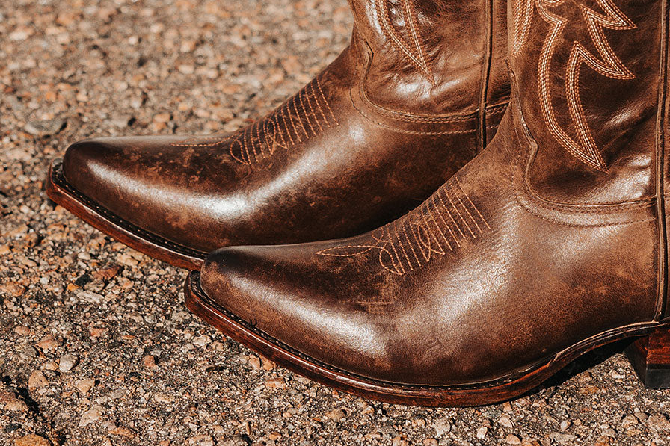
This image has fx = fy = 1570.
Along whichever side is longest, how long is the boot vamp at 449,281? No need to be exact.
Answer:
Measured along its longest side, the boot vamp at 449,281 is about 22 cm.
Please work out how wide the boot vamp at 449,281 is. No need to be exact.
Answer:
The boot vamp at 449,281 measures 10 cm across.
